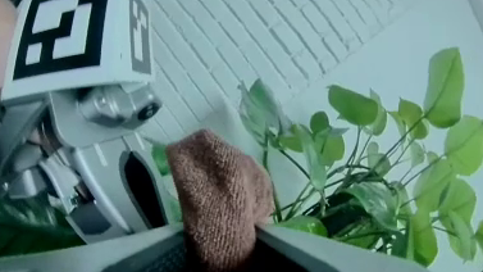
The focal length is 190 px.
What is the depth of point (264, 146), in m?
0.340
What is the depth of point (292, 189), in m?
0.645
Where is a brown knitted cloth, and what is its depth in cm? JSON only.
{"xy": [226, 191], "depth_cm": 8.6}
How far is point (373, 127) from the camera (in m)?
0.406
